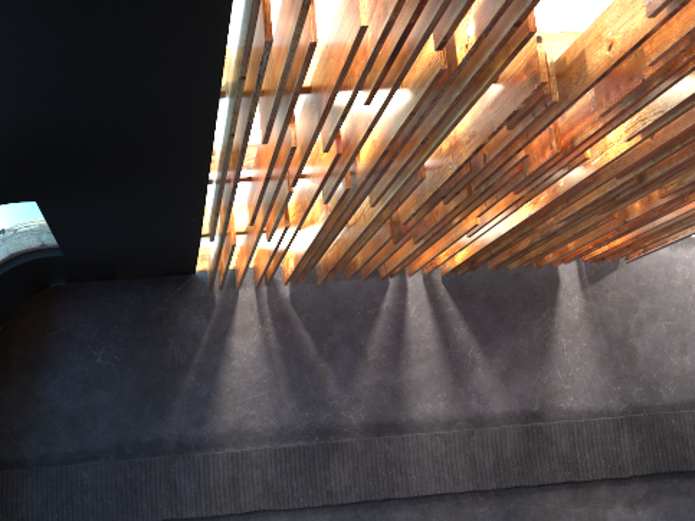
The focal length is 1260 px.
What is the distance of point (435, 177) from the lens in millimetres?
6409

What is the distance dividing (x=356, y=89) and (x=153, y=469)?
5.69 m

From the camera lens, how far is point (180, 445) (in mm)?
9567

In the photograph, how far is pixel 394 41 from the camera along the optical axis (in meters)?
3.94

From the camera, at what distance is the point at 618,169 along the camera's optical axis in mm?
6368

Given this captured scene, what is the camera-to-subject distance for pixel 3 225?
9702 millimetres

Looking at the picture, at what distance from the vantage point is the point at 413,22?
3.72 meters

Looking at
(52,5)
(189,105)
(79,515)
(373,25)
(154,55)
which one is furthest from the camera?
(79,515)

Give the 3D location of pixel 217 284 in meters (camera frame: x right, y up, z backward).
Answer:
(-1.00, -0.17, -9.78)

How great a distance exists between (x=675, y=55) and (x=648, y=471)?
6170 mm

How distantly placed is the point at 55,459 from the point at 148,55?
5838 mm

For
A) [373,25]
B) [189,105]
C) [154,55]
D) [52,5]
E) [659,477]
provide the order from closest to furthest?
[52,5] < [373,25] < [154,55] < [189,105] < [659,477]

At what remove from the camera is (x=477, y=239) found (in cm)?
829

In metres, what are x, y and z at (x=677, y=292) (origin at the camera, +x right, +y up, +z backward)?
(2.62, -0.24, -10.27)

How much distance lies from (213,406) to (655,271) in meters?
3.66

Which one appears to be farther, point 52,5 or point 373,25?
point 373,25

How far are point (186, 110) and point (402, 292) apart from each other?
5.21m

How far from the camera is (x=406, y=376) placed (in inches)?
389

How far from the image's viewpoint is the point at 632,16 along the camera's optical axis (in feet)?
13.7

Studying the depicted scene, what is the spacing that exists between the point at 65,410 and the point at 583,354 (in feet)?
13.1

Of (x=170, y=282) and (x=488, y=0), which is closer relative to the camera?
(x=488, y=0)

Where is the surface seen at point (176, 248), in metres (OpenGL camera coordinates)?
(-1.12, 0.08, -8.25)

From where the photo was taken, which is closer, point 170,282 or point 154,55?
point 154,55
